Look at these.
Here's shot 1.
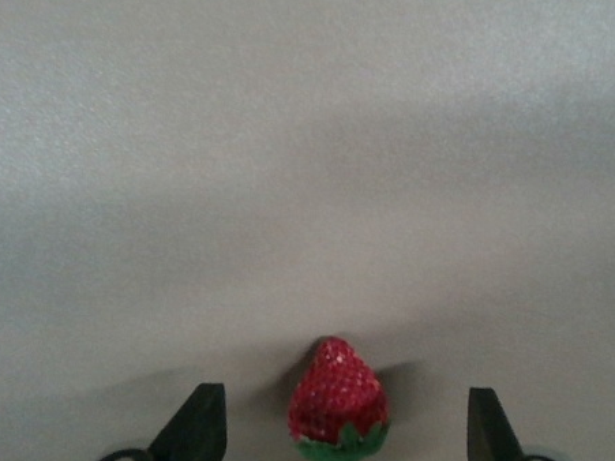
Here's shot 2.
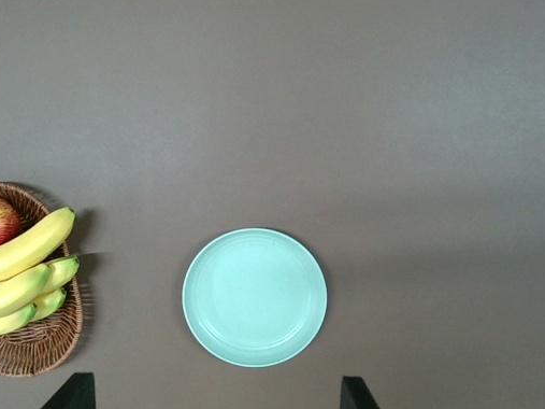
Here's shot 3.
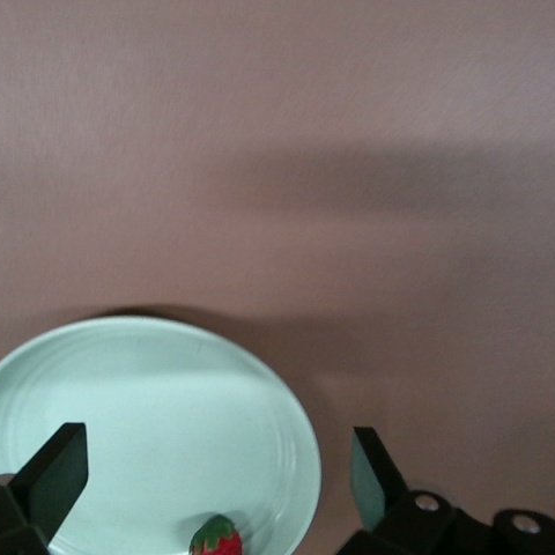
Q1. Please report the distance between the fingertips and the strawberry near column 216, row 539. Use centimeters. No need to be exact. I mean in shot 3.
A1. 14 centimeters

